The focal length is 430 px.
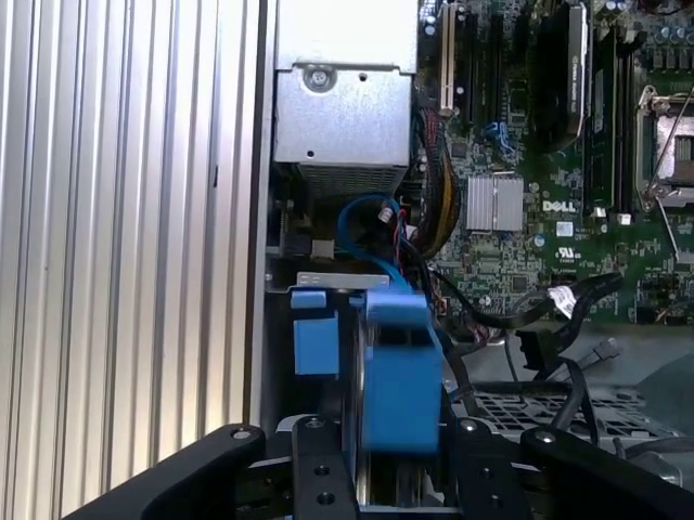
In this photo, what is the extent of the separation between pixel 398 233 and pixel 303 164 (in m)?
0.082

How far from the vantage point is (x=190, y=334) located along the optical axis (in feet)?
1.187

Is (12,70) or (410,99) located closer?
(410,99)

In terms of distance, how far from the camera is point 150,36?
1.198 feet

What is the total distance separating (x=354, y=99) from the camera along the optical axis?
19.8 centimetres

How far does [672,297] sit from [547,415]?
0.489 ft

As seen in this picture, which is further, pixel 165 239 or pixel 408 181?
pixel 165 239

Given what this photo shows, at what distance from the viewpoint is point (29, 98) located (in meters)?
0.363

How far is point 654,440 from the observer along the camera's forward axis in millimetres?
231

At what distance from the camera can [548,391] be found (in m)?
0.322

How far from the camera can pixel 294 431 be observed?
11.0 cm

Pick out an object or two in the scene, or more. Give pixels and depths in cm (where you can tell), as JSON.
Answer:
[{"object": "disk", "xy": [401, 367], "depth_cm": 11.3}, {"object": "blue cable", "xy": [364, 233]}]

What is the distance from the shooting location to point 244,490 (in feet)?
0.334

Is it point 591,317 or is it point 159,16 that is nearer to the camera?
point 591,317

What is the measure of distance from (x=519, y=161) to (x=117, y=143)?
33.5 centimetres

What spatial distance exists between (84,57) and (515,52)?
36.2 centimetres

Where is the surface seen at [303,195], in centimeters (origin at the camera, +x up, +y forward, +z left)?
(3.8, 23.7, 2.5)

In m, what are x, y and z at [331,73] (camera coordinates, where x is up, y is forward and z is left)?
(0.089, 0.198, 0.008)
